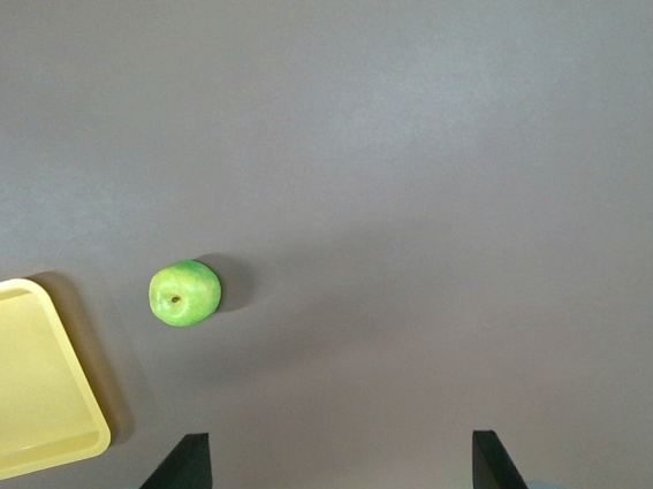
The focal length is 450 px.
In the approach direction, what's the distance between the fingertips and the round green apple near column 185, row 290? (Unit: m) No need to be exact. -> Approx. 0.36 m.
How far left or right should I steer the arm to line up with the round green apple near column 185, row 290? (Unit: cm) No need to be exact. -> 20 cm left, approximately.
